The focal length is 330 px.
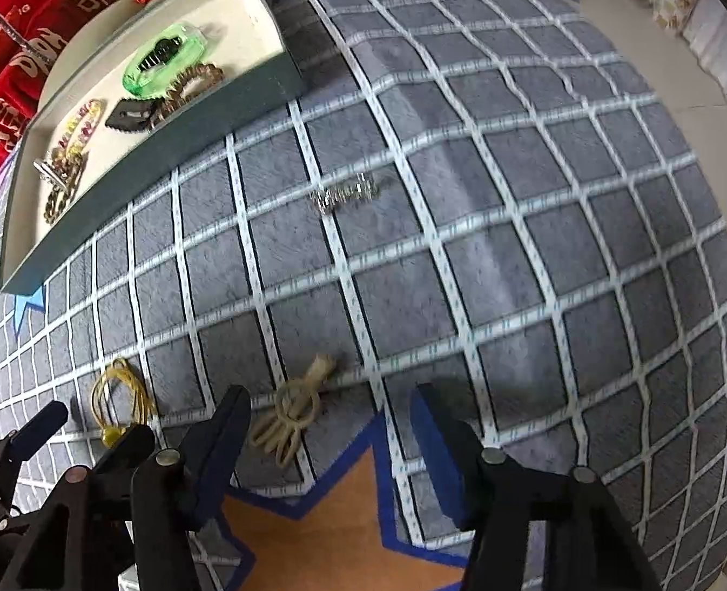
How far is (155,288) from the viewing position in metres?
0.152

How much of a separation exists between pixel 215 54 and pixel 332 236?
0.175 m

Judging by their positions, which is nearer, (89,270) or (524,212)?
(524,212)

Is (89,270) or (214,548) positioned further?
(89,270)

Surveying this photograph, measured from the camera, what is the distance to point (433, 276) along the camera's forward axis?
13.1 cm

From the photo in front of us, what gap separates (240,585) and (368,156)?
234mm

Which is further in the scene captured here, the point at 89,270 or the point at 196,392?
the point at 89,270

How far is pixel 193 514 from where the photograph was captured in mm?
55

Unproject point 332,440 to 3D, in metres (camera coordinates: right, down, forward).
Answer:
(-0.012, 0.060, 0.127)

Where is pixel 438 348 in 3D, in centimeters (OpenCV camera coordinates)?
(2.9, 2.0, 12.7)

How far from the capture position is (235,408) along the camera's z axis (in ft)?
0.315

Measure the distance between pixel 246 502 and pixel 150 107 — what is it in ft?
0.764

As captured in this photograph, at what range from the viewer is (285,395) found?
131 millimetres

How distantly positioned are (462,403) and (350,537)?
78 mm

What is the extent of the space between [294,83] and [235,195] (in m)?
0.067

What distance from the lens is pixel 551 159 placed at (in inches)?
5.11

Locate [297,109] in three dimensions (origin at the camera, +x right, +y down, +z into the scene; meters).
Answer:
(-0.032, -0.099, 0.153)

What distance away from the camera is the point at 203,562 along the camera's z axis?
0.410 ft

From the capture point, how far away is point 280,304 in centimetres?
13.9

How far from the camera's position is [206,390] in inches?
5.48

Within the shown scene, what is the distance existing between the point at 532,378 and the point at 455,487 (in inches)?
2.70
